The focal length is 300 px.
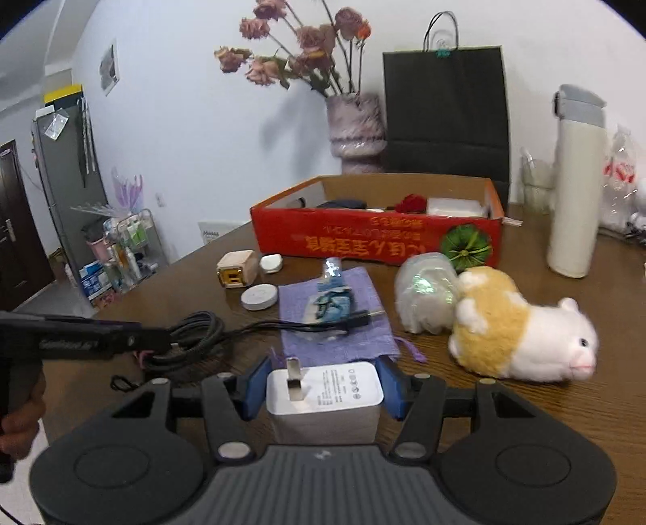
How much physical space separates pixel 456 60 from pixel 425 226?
373 millimetres

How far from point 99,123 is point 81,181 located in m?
0.546

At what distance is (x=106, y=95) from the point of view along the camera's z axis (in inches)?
52.11

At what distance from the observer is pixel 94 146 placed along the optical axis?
179.3cm

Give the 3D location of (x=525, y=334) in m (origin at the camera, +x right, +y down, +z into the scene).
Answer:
(0.132, 0.028, 0.165)

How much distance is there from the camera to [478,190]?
0.450 metres

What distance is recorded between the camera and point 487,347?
17.4 cm

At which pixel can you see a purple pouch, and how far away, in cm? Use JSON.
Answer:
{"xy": [371, 292], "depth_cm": 29.8}

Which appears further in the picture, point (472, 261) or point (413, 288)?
point (472, 261)

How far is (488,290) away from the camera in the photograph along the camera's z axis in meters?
0.196

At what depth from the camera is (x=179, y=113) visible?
1031mm

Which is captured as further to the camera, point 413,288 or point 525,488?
point 413,288

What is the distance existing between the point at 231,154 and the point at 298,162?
31.9 cm

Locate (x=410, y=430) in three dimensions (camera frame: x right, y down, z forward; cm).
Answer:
(2.0, 3.3, 6.3)

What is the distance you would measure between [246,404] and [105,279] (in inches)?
106.05

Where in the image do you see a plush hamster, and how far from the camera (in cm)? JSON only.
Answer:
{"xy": [521, 335], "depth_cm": 16.5}

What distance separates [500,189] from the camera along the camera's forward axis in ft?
1.529

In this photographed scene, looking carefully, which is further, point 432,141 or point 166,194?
point 166,194

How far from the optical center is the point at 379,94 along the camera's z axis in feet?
1.909
